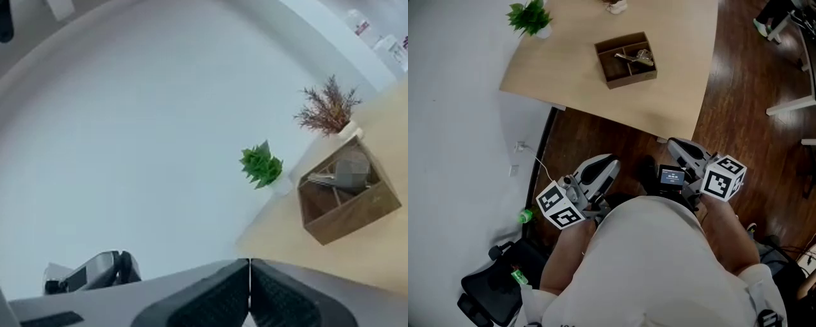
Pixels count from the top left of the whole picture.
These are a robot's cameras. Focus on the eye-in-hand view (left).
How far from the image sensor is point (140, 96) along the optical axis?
114.3cm

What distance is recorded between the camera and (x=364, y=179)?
26.0 cm

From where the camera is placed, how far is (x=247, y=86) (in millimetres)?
1218

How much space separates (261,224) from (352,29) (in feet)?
7.160

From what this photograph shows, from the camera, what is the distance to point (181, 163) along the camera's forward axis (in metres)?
1.057

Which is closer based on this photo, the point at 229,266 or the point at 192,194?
the point at 229,266

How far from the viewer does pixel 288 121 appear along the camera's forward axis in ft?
3.844

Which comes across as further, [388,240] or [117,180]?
[117,180]

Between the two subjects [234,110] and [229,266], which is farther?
[234,110]

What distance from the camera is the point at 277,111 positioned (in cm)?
118.4

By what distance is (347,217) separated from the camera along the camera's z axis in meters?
0.290

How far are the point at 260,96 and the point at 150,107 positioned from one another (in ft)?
2.334

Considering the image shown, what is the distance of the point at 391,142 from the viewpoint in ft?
1.170

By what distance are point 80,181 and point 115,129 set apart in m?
0.345

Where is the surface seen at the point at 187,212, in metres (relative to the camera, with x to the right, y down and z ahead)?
(-0.090, 0.258, 0.992)

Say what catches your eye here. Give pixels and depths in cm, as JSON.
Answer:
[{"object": "box", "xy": [351, 203], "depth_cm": 27.4}]

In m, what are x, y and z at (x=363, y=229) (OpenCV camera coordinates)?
(0.310, 0.134, 0.275)

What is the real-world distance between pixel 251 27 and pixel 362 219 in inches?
67.47
